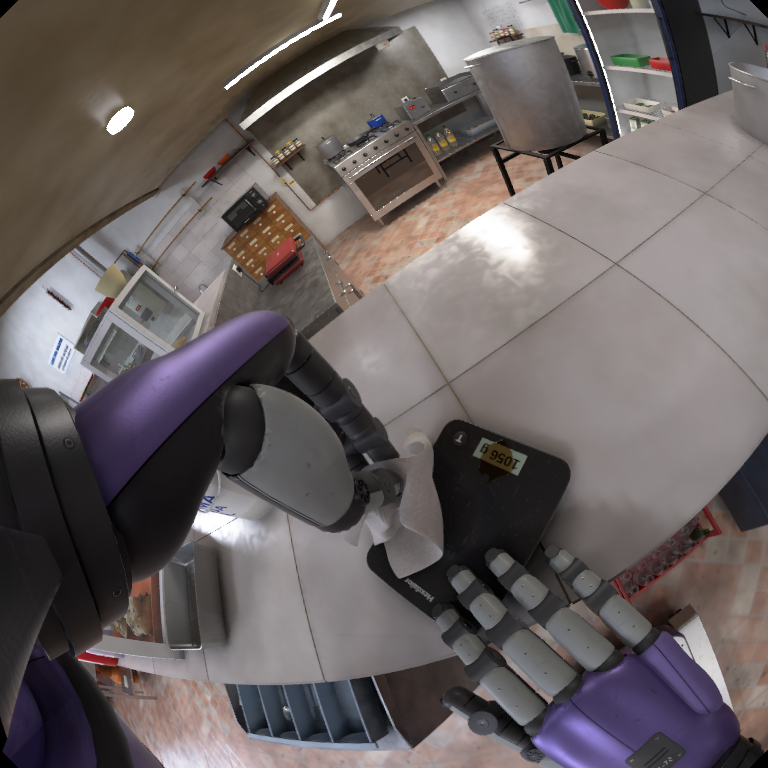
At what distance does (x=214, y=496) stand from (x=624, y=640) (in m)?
0.529

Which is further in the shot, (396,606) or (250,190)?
(250,190)

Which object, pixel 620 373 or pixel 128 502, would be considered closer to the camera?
pixel 128 502

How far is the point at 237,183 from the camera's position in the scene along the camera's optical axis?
9.606 feet

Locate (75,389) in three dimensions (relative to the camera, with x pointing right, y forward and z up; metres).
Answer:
(-5.404, 3.746, -0.096)

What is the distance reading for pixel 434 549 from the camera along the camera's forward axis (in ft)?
1.002

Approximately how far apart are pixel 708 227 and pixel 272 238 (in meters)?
3.638

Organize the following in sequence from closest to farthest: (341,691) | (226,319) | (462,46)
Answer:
(341,691) < (226,319) < (462,46)

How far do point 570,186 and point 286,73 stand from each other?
10.267ft

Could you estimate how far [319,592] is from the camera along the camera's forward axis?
0.378 meters

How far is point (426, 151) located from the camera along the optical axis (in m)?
2.642

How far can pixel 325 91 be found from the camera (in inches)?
96.80

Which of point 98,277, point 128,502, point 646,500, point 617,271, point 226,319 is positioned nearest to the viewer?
point 128,502

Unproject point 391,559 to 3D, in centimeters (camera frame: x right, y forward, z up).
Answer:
(0.9, 32.9, -20.1)

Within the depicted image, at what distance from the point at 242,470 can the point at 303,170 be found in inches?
157.25

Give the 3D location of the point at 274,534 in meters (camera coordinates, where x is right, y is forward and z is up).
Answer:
(-0.184, 0.475, -0.253)

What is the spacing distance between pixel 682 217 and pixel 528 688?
0.695m

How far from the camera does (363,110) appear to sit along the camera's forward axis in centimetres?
273.4

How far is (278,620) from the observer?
382mm

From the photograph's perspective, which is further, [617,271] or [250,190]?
[250,190]

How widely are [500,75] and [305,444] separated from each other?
5.234ft

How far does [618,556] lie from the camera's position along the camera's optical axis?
0.734 feet

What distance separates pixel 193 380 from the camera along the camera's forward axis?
10.2 cm
